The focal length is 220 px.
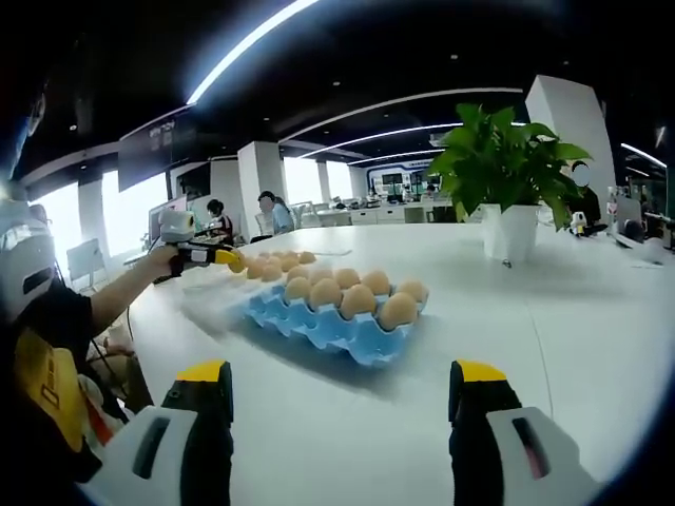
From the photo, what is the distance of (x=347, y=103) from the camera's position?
120.08 inches

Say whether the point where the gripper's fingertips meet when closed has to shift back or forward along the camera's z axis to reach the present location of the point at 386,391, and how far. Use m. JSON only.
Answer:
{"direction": "forward", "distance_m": 0.036}

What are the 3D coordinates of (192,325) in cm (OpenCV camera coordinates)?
(-26.0, 11.4, 31.2)

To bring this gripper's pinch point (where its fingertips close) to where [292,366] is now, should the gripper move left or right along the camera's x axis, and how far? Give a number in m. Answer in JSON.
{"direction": "left", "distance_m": 0.062}

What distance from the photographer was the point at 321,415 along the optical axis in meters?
0.146

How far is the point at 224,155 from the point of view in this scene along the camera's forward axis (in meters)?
4.244

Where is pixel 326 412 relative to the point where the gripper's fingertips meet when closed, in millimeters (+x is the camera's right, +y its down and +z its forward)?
(-23, 69, 21)

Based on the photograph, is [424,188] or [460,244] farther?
[424,188]

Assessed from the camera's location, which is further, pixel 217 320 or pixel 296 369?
pixel 217 320

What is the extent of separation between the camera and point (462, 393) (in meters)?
0.069

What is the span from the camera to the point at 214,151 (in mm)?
3845

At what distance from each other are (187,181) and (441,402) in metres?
2.568

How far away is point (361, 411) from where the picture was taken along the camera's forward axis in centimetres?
14.6

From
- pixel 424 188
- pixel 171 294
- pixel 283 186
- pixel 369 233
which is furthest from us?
pixel 424 188

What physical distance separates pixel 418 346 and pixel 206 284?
56.4cm

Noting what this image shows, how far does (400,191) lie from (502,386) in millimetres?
5491

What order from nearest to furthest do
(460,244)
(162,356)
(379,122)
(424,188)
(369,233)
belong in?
(162,356) → (460,244) → (369,233) → (379,122) → (424,188)

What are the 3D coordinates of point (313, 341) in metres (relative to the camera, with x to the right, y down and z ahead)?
(-0.027, 0.079, 0.205)

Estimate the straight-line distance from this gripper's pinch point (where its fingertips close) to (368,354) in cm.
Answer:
7.7

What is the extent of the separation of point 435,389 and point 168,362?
32.1 centimetres

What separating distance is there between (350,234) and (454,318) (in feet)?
2.563

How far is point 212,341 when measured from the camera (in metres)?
0.264

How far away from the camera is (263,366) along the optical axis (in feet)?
0.696

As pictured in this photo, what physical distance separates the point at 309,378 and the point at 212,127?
13.518ft

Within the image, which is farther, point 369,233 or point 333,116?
point 333,116

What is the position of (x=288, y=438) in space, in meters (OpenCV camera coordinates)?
(-0.040, 0.135, 0.124)

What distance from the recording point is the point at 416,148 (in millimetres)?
5052
